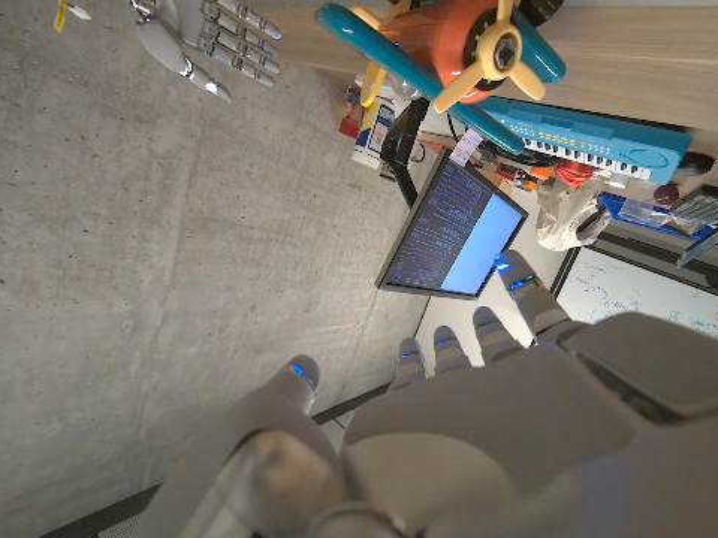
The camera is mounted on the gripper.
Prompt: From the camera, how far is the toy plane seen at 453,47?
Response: About 273 millimeters from the camera.

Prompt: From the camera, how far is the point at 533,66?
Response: About 340 millimeters from the camera.

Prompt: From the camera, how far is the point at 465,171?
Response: About 867 millimeters from the camera.

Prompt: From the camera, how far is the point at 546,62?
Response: About 328 millimeters from the camera.

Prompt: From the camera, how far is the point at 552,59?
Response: About 327 millimeters from the camera.

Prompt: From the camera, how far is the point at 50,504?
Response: About 1092 millimeters from the camera.

